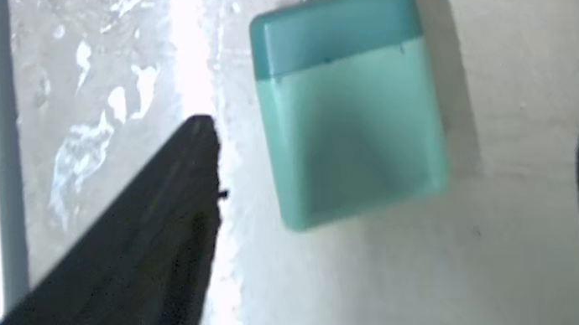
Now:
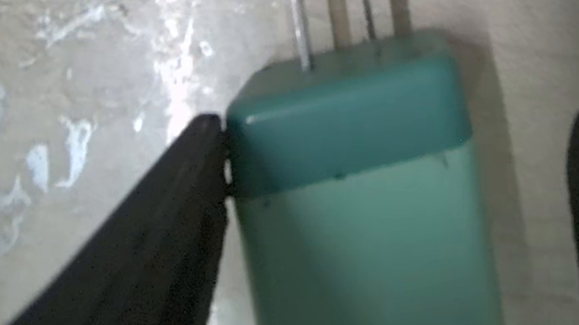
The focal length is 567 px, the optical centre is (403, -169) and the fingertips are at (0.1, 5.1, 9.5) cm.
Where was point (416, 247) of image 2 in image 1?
[384, 108]
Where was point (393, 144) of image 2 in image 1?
[366, 38]
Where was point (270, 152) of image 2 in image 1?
[280, 47]
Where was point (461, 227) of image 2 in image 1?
[415, 95]
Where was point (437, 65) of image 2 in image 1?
out of view
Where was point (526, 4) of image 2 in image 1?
out of view
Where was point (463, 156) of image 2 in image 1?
[416, 47]
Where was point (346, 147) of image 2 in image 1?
[332, 41]
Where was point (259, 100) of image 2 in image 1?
[273, 17]
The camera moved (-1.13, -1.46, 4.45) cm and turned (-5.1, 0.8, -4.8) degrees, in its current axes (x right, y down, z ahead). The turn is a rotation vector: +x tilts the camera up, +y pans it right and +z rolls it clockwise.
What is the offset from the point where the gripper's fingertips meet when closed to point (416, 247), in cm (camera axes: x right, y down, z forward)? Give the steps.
Match in image 1: (384, 108)
Lens distortion: small
With the camera's turn undone = (384, 108) rotated by (5.1, -0.8, 4.8) degrees = (357, 45)
Parallax in y = 45 - 247 = -202 px
Pixels from centre = 45 - (-169) = 214 px
Depth = (focal length × move down - pixels from centre × move ahead) / parallax = (567 × (-1.46) - 214 × 4.45) / (-202) = (-827.82 - 952.3) / (-202) = -1780.12 / (-202) = 8.8 cm
Right of the camera ≈ 0.2 cm
Down from the camera ≈ 6.1 cm
Offset = (right, down, depth) - fingertips = (0.2, 6.1, 8.8) - (0.1, 5.1, 9.5) = (0.1, 1.0, -0.7) cm
Would closing now pinch that exact spot? yes
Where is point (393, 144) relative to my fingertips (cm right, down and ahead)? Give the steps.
Match in image 1: (366, 38)
Lens distortion: small
With the camera's turn undone = (366, 38) rotated by (5.1, -0.8, 4.8) degrees = (345, -21)
Parallax in y = -21 - 144 = -165 px
Pixels from centre = -21 - (-169) = 148 px
Depth = (focal length × move down - pixels from centre × move ahead) / parallax = (567 × (-1.46) - 148 × 4.45) / (-165) = (-827.82 - 658.6) / (-165) = -1486.42 / (-165) = 9.0 cm
Right of the camera ≈ -0.2 cm
Down from the camera ≈ 4.7 cm
Offset = (right, down, depth) - fingertips = (-0.2, 4.7, 9.0) - (0.1, 5.1, 9.5) = (-0.3, -0.4, -0.5) cm
Would closing now pinch that exact spot? yes
